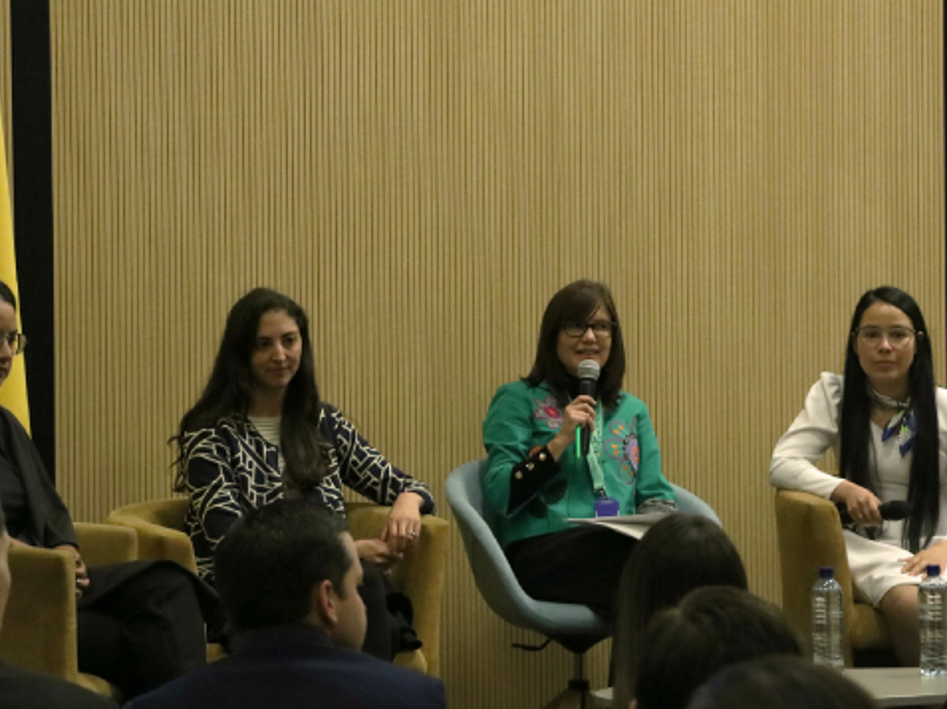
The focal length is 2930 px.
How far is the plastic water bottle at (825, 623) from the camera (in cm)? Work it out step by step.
Endpoints: (827, 566), (829, 666)
Physical size ≈ 26.7 cm
Apparent size = √((829 − 827)² + (666 − 566)²) = 100 px
Depth = focal length × physical size / apparent size = 2930 × 26.7 / 100 = 782.3 cm
